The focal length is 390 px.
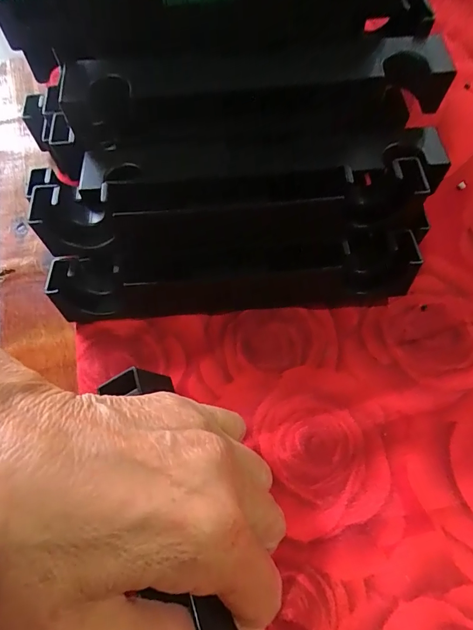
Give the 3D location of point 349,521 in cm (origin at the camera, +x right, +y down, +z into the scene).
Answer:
(5.2, 9.5, 17.9)

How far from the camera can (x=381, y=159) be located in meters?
0.215

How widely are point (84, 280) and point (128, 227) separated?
4.1cm

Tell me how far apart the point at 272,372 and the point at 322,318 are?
43 millimetres

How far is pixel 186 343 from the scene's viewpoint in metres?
0.218

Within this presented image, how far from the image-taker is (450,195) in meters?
0.264

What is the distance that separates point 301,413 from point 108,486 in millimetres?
116

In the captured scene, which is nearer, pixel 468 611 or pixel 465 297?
pixel 468 611

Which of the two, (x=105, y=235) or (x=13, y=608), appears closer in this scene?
(x=13, y=608)

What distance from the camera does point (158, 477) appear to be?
120mm

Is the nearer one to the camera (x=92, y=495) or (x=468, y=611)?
(x=92, y=495)

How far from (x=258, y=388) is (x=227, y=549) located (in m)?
0.102

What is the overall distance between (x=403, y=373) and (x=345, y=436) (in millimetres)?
47

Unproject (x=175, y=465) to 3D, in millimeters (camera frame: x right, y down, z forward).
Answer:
(-20, 49, 125)

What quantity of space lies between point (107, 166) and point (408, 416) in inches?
8.40

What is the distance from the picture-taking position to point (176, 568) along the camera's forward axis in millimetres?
109

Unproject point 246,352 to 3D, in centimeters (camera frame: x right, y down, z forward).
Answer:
(0.5, 2.1, 21.8)

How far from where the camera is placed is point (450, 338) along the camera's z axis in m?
0.218

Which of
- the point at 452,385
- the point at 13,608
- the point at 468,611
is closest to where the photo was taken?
the point at 13,608

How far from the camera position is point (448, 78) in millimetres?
199

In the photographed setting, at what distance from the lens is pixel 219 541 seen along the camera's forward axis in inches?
4.46

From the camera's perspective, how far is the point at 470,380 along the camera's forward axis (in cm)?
20.5

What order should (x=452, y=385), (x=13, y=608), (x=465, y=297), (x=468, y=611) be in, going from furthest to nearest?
1. (x=465, y=297)
2. (x=452, y=385)
3. (x=468, y=611)
4. (x=13, y=608)
